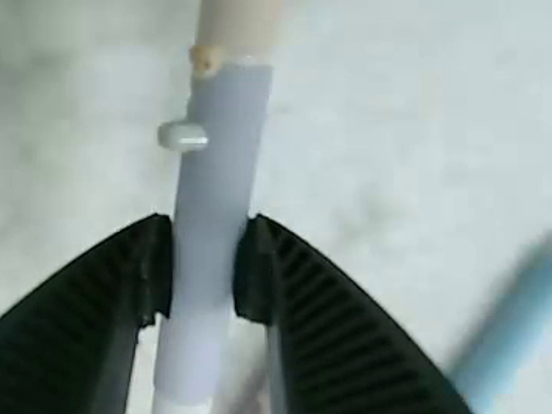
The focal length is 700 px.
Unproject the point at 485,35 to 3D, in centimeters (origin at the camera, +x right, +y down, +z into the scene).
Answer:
(5.1, -4.2, 17.0)

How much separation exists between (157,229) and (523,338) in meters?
0.12

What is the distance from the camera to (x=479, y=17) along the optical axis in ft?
0.55

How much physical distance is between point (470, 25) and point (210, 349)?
0.319 ft

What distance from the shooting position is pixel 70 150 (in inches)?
6.56

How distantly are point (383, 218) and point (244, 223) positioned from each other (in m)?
0.06

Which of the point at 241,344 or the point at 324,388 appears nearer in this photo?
the point at 324,388

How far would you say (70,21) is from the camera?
0.16 metres

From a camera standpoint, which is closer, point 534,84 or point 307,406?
point 307,406

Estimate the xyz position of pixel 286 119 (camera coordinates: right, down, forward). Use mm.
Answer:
(3, -22, 173)

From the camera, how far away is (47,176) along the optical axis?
0.17m

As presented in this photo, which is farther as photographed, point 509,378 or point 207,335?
point 509,378

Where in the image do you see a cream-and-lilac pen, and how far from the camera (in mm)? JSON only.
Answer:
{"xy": [227, 161], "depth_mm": 131}

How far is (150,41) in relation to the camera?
161mm

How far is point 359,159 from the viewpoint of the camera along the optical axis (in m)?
0.18

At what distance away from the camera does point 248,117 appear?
128mm

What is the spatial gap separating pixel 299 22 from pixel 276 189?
43 millimetres

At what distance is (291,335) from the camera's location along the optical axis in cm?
10.7
